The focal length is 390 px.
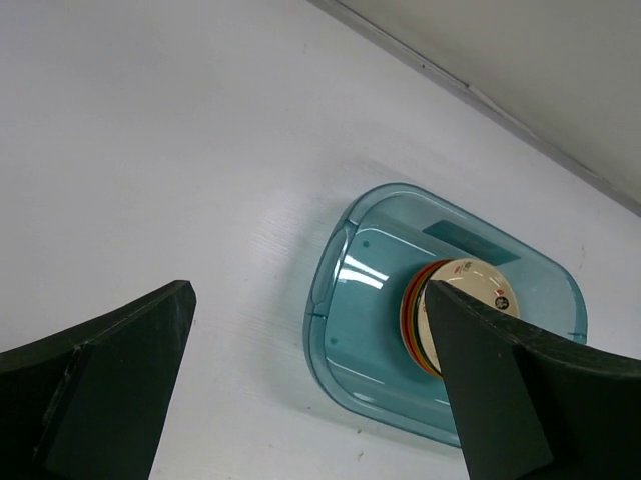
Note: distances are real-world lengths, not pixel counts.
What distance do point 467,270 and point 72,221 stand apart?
1.455 feet

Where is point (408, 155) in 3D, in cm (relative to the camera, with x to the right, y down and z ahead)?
(11.6, -12.4, 53.8)

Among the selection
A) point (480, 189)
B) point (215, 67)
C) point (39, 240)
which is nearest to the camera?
point (39, 240)

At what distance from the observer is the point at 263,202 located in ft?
1.498

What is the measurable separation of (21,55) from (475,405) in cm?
50.1

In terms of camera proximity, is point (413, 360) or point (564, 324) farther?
point (564, 324)

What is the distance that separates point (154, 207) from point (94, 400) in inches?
14.11

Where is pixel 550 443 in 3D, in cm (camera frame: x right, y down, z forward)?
(4.1, 3.6, 7.1)

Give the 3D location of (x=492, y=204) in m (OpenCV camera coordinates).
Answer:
(0.251, -0.061, 0.581)

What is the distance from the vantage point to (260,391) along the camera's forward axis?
42.9cm

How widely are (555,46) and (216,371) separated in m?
0.567

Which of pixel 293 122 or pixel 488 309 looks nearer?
pixel 488 309

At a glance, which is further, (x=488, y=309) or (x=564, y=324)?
(x=564, y=324)

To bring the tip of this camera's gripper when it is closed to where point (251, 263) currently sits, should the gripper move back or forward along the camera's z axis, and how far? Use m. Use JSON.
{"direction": "forward", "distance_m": 0.293}

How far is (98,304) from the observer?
383 mm

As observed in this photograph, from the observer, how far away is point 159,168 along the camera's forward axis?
16.52 inches

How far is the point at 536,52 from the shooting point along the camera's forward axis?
1.673 feet

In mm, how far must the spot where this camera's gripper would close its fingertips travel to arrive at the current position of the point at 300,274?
313

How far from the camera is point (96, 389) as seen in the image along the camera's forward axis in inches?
3.44

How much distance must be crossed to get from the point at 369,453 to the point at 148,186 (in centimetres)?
39.6

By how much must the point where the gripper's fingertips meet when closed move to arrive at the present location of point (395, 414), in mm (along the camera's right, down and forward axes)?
(78, 155, 245)

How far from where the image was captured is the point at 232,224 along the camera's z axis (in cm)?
44.0

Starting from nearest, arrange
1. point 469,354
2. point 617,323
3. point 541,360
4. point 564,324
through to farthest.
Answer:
point 541,360 → point 469,354 → point 564,324 → point 617,323

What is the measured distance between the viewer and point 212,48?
45.9cm

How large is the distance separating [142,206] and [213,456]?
271 millimetres

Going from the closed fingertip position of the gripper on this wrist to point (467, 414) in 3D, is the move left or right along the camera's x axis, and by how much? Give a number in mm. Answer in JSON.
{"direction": "right", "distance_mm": 47}

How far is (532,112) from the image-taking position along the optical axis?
0.608m
